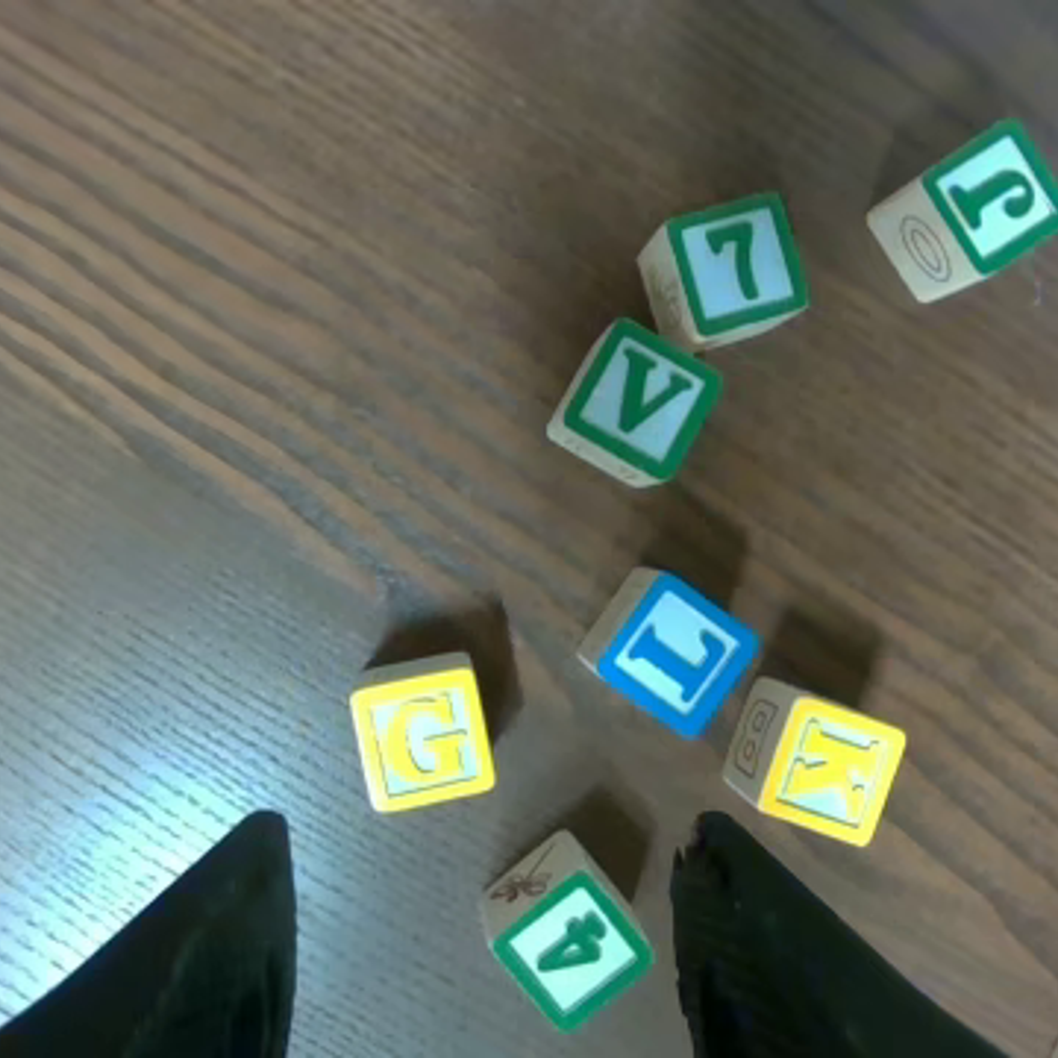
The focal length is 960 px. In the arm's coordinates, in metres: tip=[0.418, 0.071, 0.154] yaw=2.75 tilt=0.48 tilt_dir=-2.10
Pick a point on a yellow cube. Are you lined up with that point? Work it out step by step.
Yellow cube: at (427, 762)
Where the gripper would land: (430, 685)
Error right in the image ≈ 0.000 m
Error up in the image ≈ -0.018 m
Image right, in the arm's axes = (cos(yaw), sin(yaw)) = (cos(2.75), sin(2.75)) = (-0.924, 0.382)
Image up, in the arm's axes = (-sin(yaw), cos(yaw)) = (-0.382, -0.924)
Move = error right × image right + error up × image up = 0.000 × (-0.924, 0.382) + (-0.018) × (-0.382, -0.924) = (0.007, 0.017) m
New position = tip + move = (0.418, 0.071) + (0.007, 0.017) = (0.425, 0.088) m
Distance to move = √(0.007² + 0.017²) = 0.018 m
Lined up (within 0.02 m)? 0.018 < 0.02, so yes
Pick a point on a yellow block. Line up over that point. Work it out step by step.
Yellow block: at (839, 750)
Where the gripper would land: (430, 685)
Error right in the image ≈ 0.099 m
Error up in the image ≈ -0.015 m
Image right, in the arm's axes = (cos(yaw), sin(yaw)) = (cos(2.75), sin(2.75)) = (-0.924, 0.382)
Image up, in the arm's axes = (-sin(yaw), cos(yaw)) = (-0.382, -0.924)
Move = error right × image right + error up × image up = 0.099 × (-0.924, 0.382) + (-0.015) × (-0.382, -0.924) = (-0.086, 0.052) m
New position = tip + move = (0.418, 0.071) + (-0.086, 0.052) = (0.332, 0.123) m
Distance to move = √((-0.086)² + 0.052²) = 0.100 m
Lined up before moving (within 0.02 m)? 0.100 ≥ 0.02, so no
